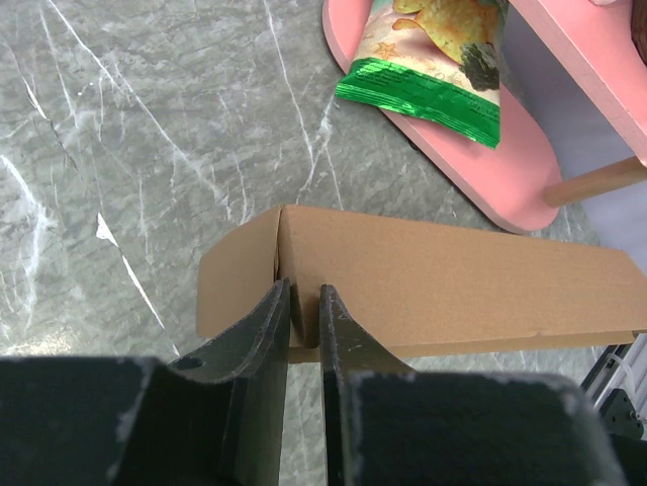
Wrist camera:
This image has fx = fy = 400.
Taking the point where the gripper's fingers meet when closed as the origin, give the x, y, z location of the green packet in inches along the camera axes, x right, y down, z forward.
(4.1, -7.4, 8.7)

